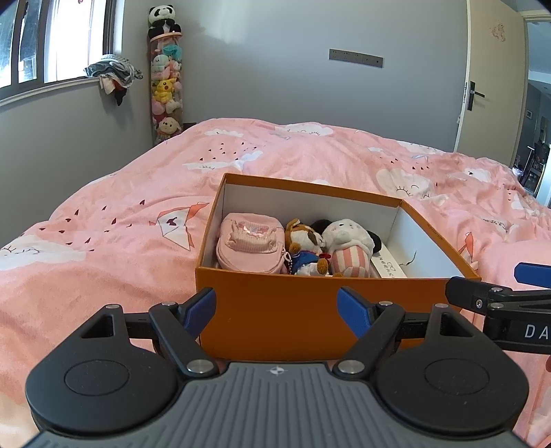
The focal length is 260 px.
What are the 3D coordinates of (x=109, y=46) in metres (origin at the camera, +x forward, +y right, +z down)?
(1.163, -1.170, -1.294)

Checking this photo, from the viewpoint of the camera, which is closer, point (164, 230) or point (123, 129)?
point (164, 230)

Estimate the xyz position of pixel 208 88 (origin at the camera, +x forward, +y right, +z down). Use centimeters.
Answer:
(178.6, -54.3, -114.4)

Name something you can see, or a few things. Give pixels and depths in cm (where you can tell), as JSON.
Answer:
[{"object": "pink pouch", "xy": [249, 242], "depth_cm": 31.3}, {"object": "orange box", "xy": [275, 310], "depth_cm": 19.6}, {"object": "door", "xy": [492, 75]}, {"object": "brown-and-white dog plush", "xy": [305, 246], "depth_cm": 34.0}, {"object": "pink quilt", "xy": [310, 155], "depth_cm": 58.4}, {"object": "white case", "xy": [391, 268], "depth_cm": 36.2}]

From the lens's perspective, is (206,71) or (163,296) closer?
(163,296)

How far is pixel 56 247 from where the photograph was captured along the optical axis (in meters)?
0.272

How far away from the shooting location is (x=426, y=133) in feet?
5.687

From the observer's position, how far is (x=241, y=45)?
158.9 cm

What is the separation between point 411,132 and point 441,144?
304 mm

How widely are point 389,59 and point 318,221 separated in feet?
6.177

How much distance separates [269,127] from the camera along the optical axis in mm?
1075

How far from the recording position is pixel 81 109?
1.044 meters

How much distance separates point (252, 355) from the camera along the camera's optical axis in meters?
0.225

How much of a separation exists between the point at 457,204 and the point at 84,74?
197.7 centimetres

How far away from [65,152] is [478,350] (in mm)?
1612

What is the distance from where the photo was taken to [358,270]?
1.039 ft

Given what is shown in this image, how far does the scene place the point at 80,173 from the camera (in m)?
1.164
